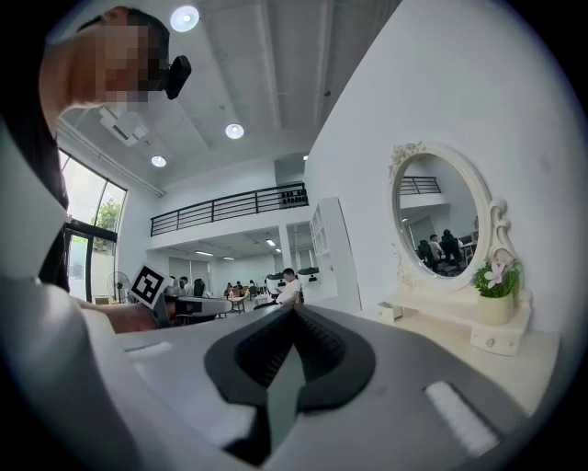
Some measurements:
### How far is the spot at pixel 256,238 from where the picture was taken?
About 4868 millimetres

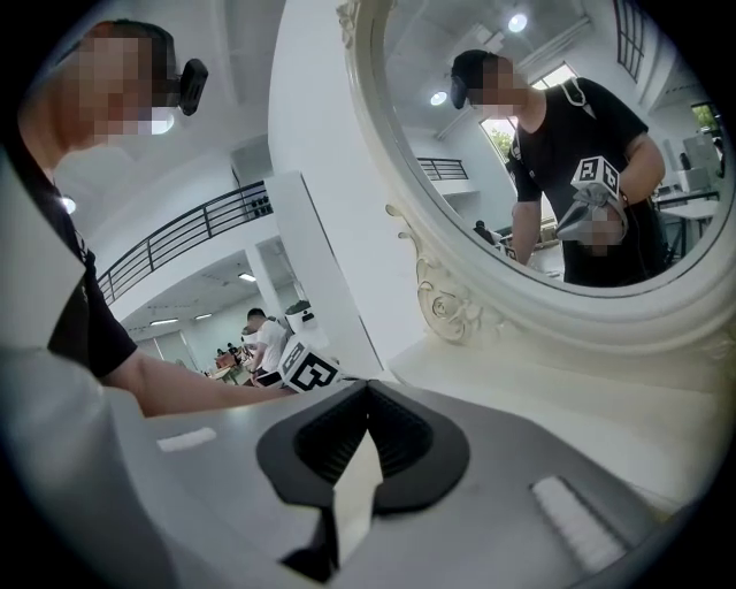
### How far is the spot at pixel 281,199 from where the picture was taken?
About 971 millimetres

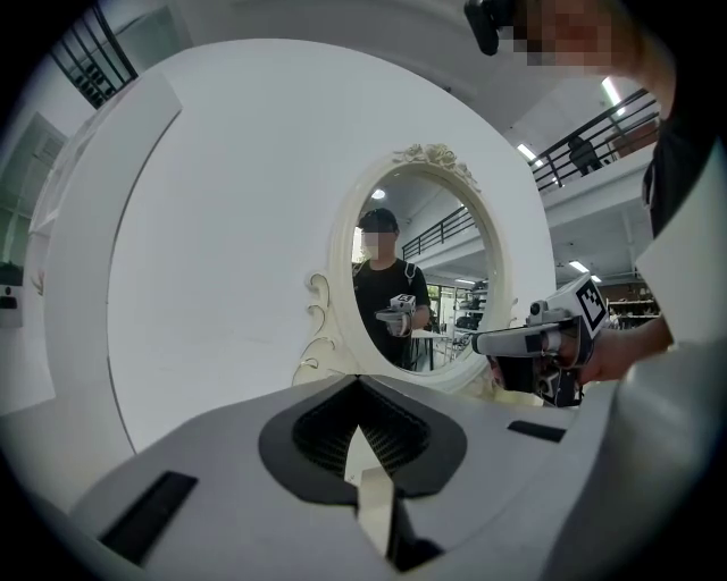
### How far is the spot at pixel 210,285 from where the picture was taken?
About 317 millimetres

